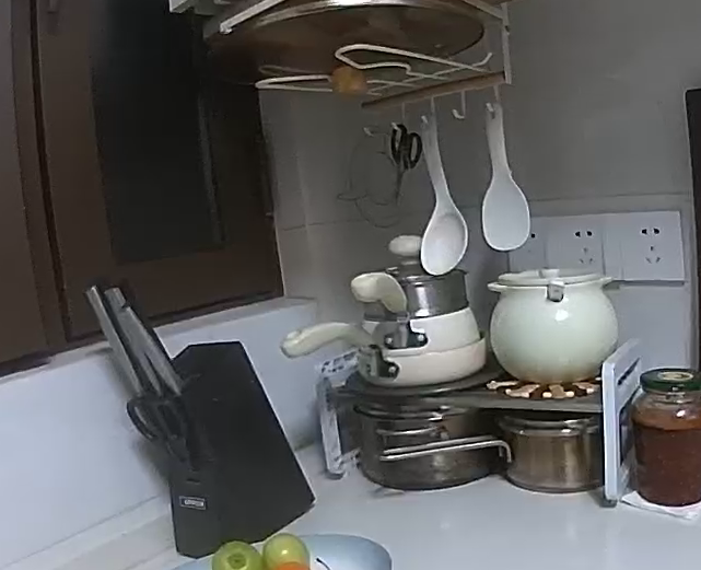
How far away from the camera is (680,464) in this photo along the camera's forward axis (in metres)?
0.661

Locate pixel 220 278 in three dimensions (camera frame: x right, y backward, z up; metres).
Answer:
(-0.184, -0.951, 0.014)

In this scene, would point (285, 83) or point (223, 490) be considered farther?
point (285, 83)

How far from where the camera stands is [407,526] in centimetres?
72.8

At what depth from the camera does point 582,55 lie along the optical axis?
843 millimetres

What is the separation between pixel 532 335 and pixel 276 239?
436mm

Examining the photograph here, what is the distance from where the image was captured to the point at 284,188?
3.297 feet

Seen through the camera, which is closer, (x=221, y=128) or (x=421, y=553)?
(x=421, y=553)

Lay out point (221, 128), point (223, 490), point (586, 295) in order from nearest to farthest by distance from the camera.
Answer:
1. point (223, 490)
2. point (586, 295)
3. point (221, 128)

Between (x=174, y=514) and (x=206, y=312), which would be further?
(x=206, y=312)

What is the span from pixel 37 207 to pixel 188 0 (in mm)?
315

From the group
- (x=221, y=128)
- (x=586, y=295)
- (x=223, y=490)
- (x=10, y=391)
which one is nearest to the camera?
(x=10, y=391)

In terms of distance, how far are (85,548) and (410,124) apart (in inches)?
26.67

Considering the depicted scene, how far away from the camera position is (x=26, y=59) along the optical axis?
29.25 inches

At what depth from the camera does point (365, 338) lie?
2.710 ft

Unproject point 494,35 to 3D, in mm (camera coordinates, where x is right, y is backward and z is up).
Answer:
(173, -812, 329)

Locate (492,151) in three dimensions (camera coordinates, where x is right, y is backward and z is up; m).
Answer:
(0.173, -0.827, 0.174)

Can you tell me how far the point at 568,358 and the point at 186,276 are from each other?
508 mm

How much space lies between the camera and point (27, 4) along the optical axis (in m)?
0.740

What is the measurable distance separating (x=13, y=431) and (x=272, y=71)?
49.1 cm

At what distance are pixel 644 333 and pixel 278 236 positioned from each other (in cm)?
54.8

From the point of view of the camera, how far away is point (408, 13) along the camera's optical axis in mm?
652

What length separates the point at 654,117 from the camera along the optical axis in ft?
2.589
